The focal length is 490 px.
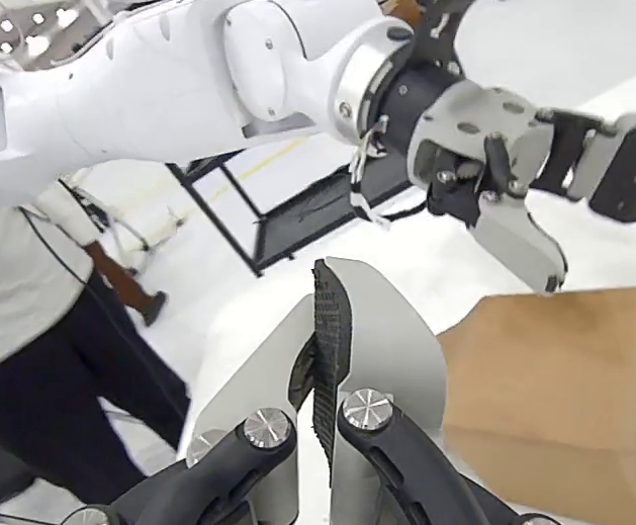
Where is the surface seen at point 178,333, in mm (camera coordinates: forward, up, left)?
(2380, -364, 719)

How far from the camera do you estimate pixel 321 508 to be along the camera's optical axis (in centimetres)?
31.7

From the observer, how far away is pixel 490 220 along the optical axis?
0.703ft

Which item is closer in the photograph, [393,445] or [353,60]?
[393,445]

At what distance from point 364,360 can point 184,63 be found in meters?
0.29

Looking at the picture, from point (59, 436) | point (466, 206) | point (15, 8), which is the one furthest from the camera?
point (15, 8)

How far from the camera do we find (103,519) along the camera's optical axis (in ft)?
0.24

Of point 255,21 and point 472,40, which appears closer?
point 255,21

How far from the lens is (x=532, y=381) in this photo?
0.664 feet

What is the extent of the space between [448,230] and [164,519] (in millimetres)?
436

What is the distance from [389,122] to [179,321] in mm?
2367

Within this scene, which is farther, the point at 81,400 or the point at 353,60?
the point at 81,400

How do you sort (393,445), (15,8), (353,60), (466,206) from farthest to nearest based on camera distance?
(15,8)
(353,60)
(466,206)
(393,445)

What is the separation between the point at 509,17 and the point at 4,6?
4.68 meters

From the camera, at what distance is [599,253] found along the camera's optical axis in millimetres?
344

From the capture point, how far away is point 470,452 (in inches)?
8.60

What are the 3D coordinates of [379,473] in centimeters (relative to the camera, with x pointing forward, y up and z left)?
(7.9, -3.6, -0.9)

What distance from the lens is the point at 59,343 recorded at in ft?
2.63

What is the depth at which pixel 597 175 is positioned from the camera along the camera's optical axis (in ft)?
0.87

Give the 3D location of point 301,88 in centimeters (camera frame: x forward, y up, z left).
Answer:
(30.6, 10.5, 1.5)

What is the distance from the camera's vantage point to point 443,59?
282 millimetres

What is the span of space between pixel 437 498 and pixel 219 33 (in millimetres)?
320

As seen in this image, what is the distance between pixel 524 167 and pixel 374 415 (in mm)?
219
